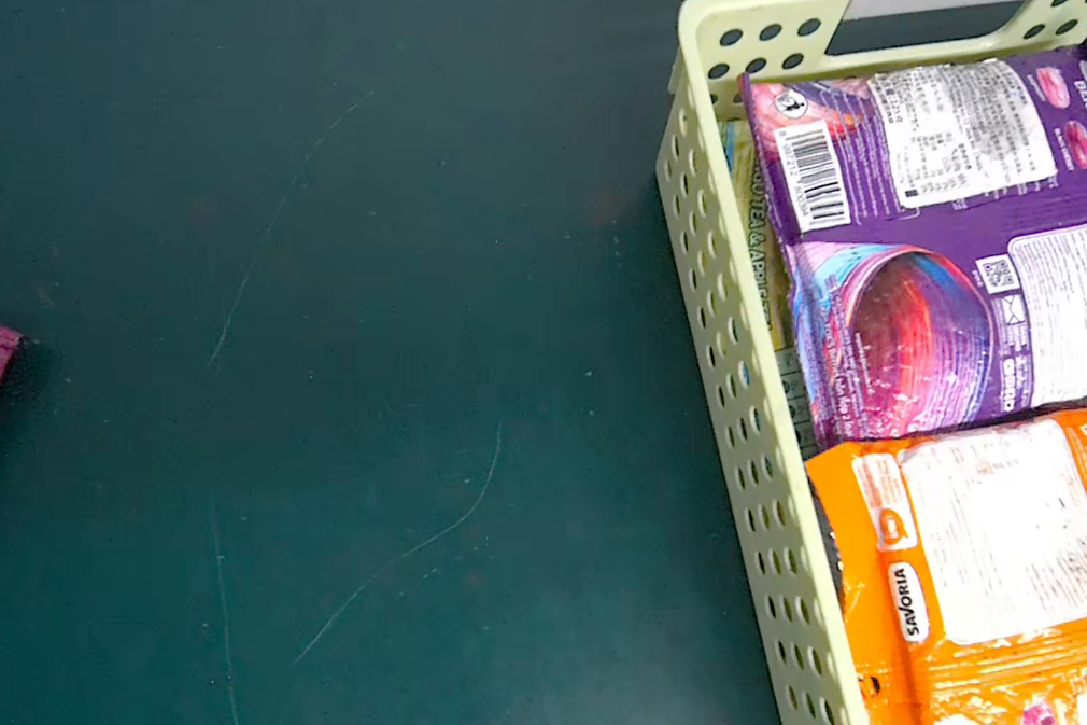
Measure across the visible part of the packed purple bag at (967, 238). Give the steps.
True size: about 12.1 cm
Edges: (932, 64), (1005, 419)
Apparent size = sqrt((1005 - 932)^2 + (419 - 64)^2) = 362 px
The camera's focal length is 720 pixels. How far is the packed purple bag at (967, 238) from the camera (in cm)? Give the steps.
Distance = focal length * true size / apparent size = 720 * 12.1 / 362 = 24.1 cm
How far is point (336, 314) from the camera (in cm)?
28.3
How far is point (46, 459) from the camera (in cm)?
26.0
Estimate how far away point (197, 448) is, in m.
0.267
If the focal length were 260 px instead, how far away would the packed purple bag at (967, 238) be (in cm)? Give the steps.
Distance = focal length * true size / apparent size = 260 * 12.1 / 362 = 8.7 cm
